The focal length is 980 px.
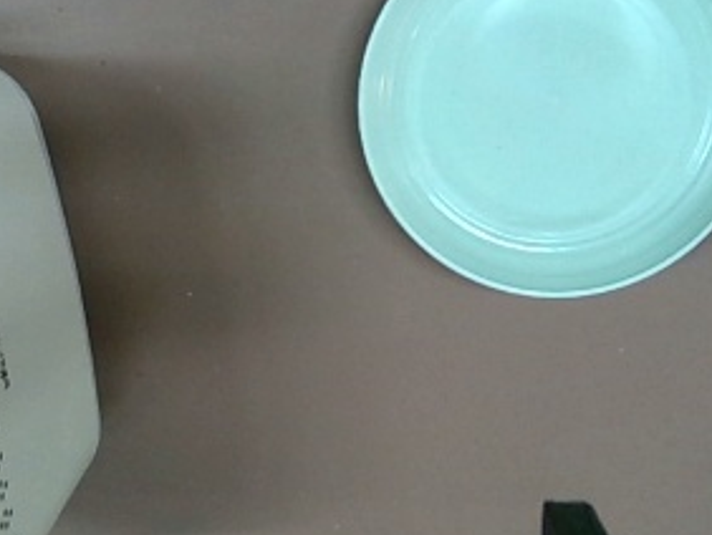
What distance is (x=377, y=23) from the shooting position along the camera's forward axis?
47.4 cm

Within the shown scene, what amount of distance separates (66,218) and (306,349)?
15.0 cm

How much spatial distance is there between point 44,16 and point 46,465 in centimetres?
22.6

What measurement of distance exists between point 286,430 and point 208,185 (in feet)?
0.485

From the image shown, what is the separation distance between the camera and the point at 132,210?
1.730 ft

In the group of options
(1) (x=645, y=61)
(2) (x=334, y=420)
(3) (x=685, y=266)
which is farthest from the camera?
(2) (x=334, y=420)

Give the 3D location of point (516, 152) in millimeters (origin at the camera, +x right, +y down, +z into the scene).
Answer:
(82, -60, 503)

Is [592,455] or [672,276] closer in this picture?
[672,276]

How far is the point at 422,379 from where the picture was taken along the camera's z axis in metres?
0.554

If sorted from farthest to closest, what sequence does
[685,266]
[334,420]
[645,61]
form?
[334,420]
[685,266]
[645,61]

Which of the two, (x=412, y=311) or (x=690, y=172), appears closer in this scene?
(x=690, y=172)

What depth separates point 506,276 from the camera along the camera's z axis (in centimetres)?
51.5

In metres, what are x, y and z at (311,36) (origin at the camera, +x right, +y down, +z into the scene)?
(-0.023, -0.119, 0.495)

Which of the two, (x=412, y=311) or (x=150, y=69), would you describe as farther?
(x=412, y=311)

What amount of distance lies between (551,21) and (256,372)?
0.815ft

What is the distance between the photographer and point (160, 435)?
569mm

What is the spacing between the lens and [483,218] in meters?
0.513

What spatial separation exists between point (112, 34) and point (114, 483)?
0.260 metres

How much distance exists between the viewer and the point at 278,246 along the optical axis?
53.2cm

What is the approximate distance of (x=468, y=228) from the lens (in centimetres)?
51.3

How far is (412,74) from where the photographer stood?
1.601 ft

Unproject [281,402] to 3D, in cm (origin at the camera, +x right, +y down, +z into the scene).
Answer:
(-4.2, 7.5, 56.1)

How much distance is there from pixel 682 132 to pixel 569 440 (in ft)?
0.601
